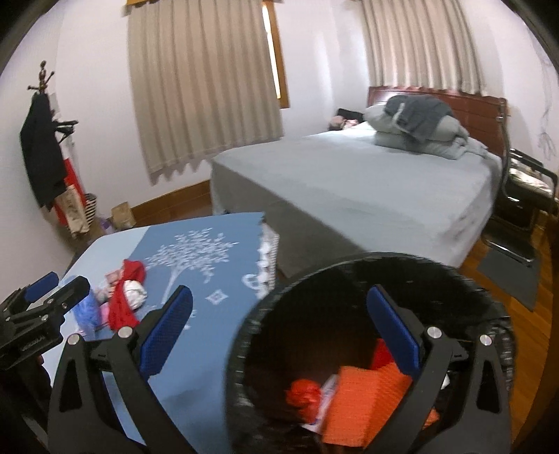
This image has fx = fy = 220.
Camera distance of the spot at pixel (161, 269) (metres)? Return JSON. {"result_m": 0.363}
Camera distance of the black-lined round bin located at (412, 269) (metres)? Return JSON. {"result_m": 0.269}
Camera distance of the spot at pixel (302, 101) (metres)? Return JSON. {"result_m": 2.343}
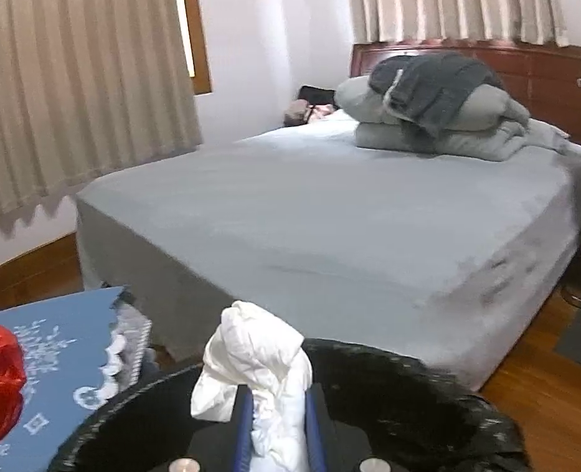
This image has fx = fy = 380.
Camera distance of the black bin located at (495, 432) (metres)? Return JSON. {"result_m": 0.196}
Camera distance of the spot at pixel (1, 157) (metres)? Return JSON. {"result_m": 1.634}
Camera distance of the spot at pixel (124, 430) (metres)? Return JSON. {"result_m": 0.262}
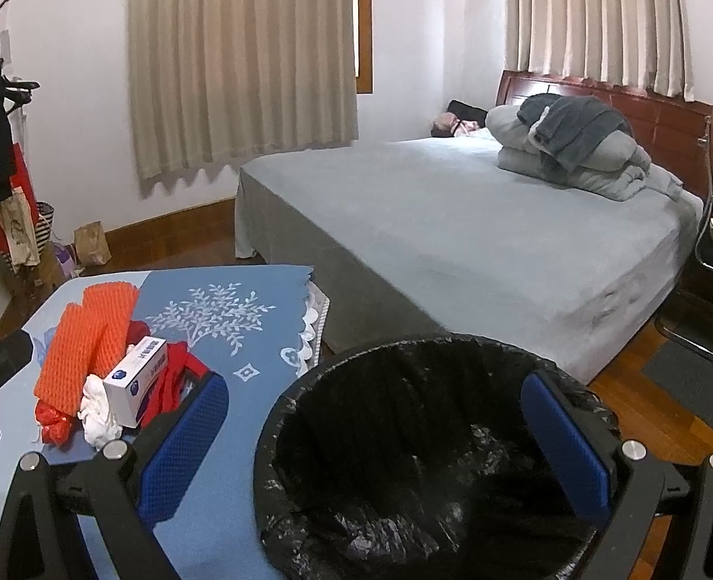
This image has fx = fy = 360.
Camera distance of the grey bed located at (462, 222) (metres)? Return JSON. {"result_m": 0.897}
Camera distance of the spot at pixel (363, 310) (metres)? Return JSON. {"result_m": 0.843}
Camera distance of the netting located at (89, 344) (metres)? Return JSON. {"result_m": 0.328}
